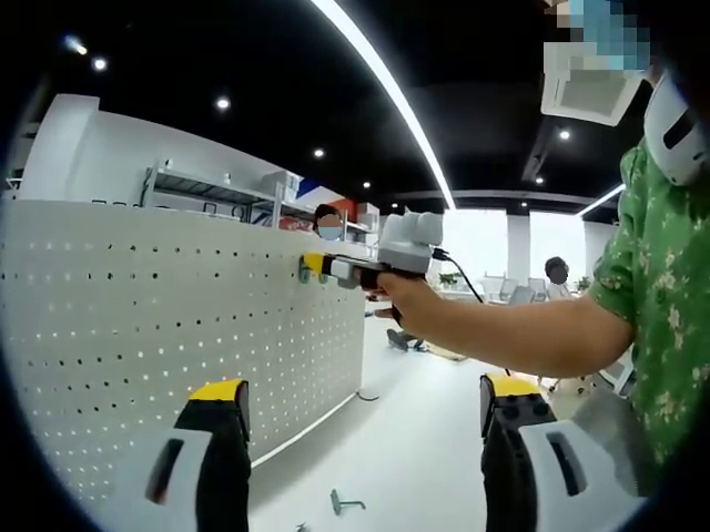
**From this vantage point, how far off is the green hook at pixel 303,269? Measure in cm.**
36.0

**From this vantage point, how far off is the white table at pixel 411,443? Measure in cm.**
34.5

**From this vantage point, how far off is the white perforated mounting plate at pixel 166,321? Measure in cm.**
17.4

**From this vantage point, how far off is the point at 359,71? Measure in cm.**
169.0

